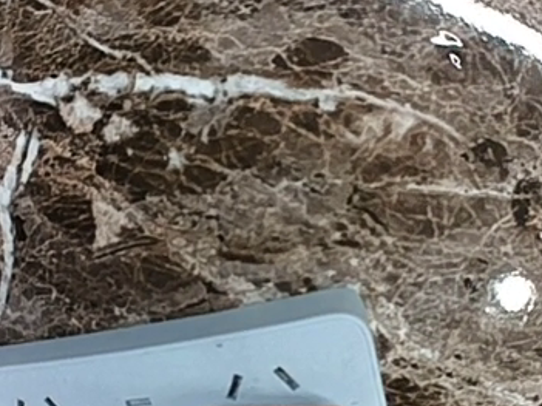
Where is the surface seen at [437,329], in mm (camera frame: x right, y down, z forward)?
(49, 37, 148)

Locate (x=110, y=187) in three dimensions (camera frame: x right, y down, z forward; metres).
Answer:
(-0.048, -0.005, 0.154)

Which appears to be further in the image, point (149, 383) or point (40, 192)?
point (40, 192)

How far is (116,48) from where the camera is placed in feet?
0.484

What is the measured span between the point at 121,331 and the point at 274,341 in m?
0.055

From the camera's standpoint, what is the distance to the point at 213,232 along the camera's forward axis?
0.152 meters

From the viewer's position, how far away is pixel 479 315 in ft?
0.477

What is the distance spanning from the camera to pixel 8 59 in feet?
0.501

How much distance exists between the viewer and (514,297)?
14.3 cm

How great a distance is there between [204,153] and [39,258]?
0.067m

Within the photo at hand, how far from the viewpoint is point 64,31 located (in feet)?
0.488

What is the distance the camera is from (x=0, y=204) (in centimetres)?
16.1

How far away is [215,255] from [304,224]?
1.09 inches

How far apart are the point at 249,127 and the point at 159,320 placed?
0.214 ft

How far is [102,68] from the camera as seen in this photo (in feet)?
0.489

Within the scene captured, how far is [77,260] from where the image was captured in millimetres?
160

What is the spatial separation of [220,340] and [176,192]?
4.6 cm

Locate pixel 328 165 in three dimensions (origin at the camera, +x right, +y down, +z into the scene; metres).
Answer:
(0.016, -0.010, 0.145)

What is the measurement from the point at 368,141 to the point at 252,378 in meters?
0.070

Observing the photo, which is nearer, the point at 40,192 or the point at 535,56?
the point at 535,56
